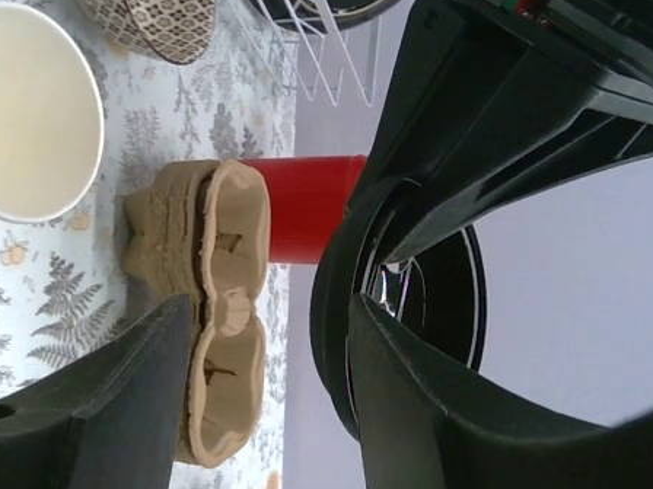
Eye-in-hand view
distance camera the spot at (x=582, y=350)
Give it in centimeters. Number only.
64.7

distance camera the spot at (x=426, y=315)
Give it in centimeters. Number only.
22.0

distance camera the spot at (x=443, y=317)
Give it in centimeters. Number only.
21.8

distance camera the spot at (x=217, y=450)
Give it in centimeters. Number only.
39.8

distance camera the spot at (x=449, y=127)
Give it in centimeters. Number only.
18.3

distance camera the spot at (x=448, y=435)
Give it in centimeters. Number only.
6.4

